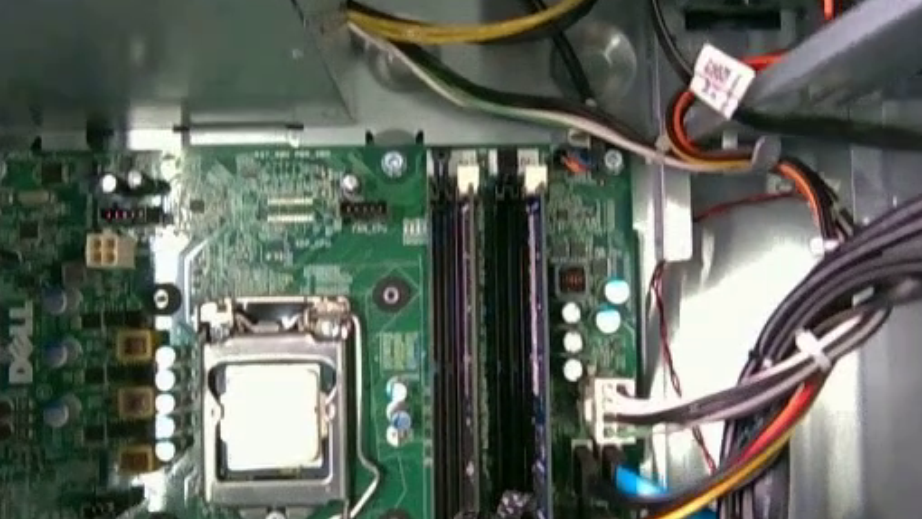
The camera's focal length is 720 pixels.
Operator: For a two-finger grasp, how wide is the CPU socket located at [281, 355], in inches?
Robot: Around 1.8 inches.
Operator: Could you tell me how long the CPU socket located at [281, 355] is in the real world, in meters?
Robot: Around 0.067 meters.
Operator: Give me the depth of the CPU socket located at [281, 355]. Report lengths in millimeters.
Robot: Around 228 millimeters.
